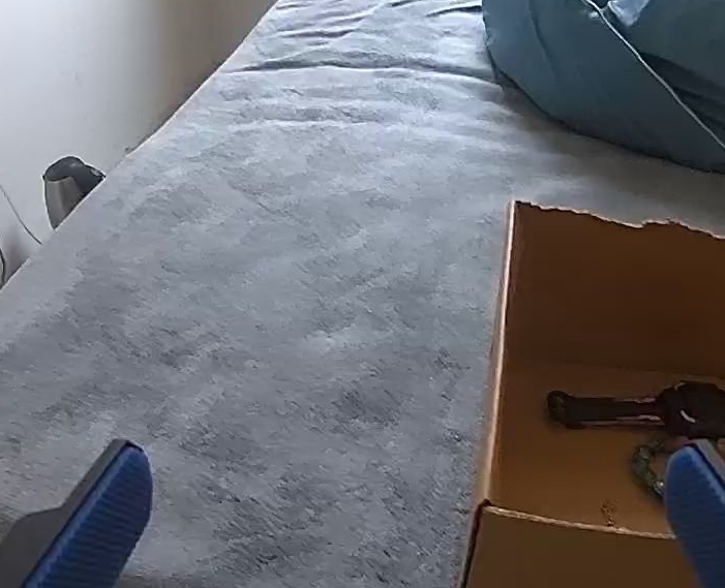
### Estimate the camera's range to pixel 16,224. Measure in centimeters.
136.2 centimetres.

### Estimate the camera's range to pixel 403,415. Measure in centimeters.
36.8 centimetres.

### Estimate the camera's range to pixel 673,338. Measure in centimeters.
37.6 centimetres.

